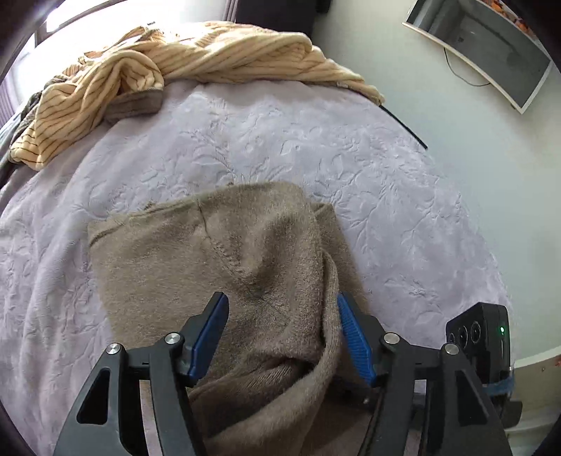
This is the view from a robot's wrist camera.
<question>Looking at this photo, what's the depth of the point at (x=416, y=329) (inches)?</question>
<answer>8</answer>
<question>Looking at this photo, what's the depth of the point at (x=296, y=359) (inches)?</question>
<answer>5</answer>
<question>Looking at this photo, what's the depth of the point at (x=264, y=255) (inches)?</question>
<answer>6</answer>
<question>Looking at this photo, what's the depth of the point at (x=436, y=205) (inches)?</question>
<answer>11</answer>
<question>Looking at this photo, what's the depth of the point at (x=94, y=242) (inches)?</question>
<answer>6</answer>
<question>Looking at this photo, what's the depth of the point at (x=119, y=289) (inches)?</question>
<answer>6</answer>
